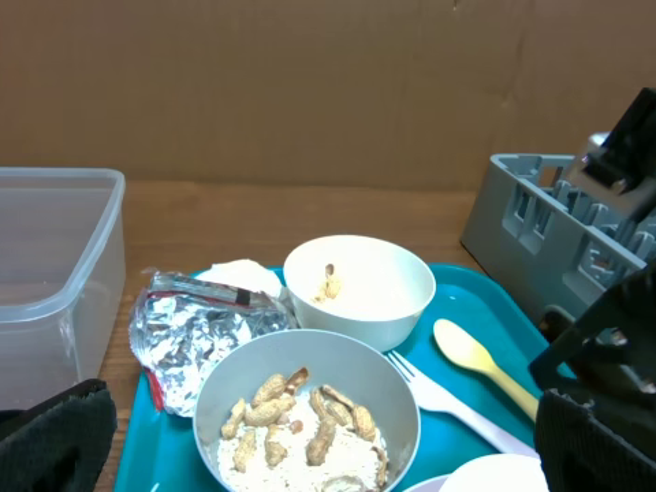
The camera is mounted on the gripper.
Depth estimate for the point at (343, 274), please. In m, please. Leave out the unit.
0.401
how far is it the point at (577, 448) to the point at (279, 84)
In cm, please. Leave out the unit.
54.2
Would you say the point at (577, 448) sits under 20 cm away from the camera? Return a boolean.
true
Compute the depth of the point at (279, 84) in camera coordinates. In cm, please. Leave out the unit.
55.5
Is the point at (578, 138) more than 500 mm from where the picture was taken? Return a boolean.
true
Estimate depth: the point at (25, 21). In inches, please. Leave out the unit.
19.5
